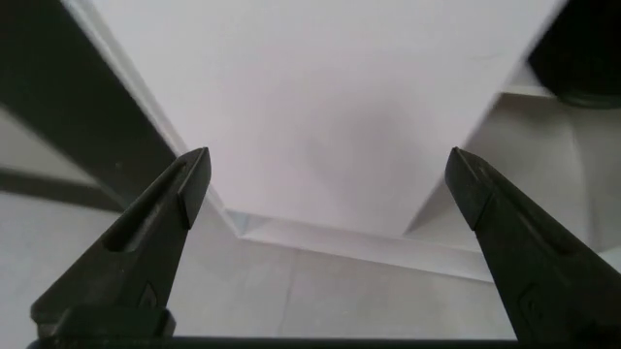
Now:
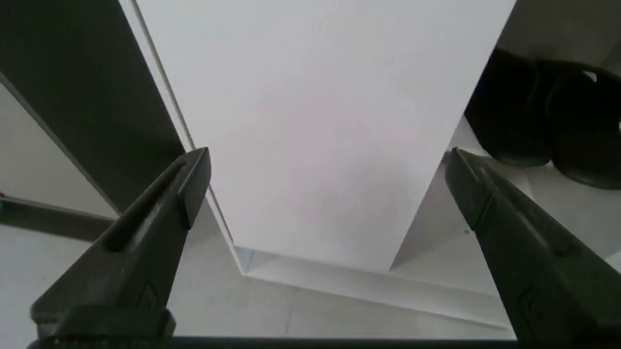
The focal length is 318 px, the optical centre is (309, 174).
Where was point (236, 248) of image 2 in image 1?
[228, 212]
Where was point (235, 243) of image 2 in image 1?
[226, 208]
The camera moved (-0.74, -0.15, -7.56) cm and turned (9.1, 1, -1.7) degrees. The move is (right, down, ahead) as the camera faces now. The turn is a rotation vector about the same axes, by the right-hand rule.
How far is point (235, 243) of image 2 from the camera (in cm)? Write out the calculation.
Match in image 1: (226, 208)
Lens distortion: small
Corrected for the turn = (226, 208) rotated by (-9.1, -1, 1.7) degrees = (216, 258)
Disparity in x = 216 - 235 = -19 px
Pixels from centre = 216 - 309 = -93 px
Depth = (focal length · move right - pixels from centre · move ahead) / disparity = (318 · (-0.74) - (-93) · (-7.56)) / (-19) = (-235.32 - 703.08) / (-19) = -938.4 / (-19) = 49.4 cm
